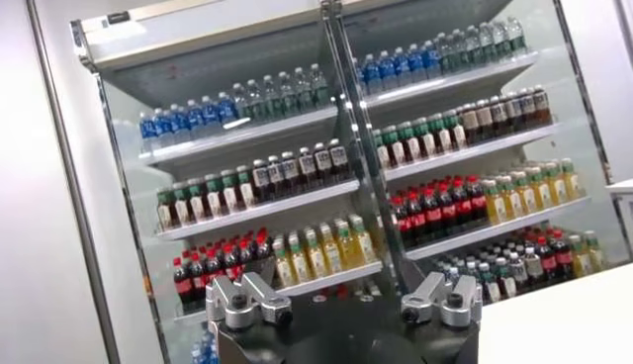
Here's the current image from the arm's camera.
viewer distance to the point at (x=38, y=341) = 1.9 m
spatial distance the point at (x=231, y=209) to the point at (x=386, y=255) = 0.7 m
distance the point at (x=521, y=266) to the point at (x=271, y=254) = 1.1 m
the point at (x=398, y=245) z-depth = 1.3 m
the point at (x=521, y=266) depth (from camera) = 1.4 m
